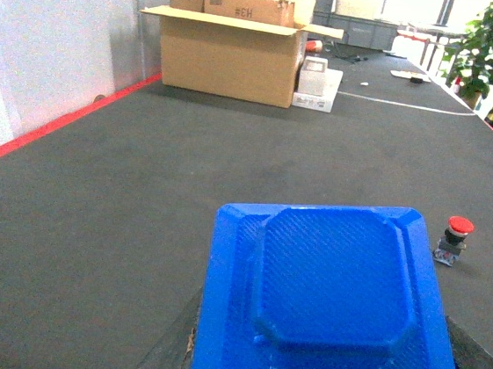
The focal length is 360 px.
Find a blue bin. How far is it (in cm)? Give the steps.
Location: (322, 318)
Opposite edges: (201, 307), (441, 307)
Apparent size = 441 − 201 = 240 px
Actual size ≈ 4.6 cm
Distance = focal length × actual size / apparent size = 360 × 4.6 / 240 = 6.9 cm
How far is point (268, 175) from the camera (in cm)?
79.7
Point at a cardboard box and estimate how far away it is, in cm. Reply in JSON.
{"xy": [264, 10], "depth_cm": 109.9}
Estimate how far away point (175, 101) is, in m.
1.138
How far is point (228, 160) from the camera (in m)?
0.836
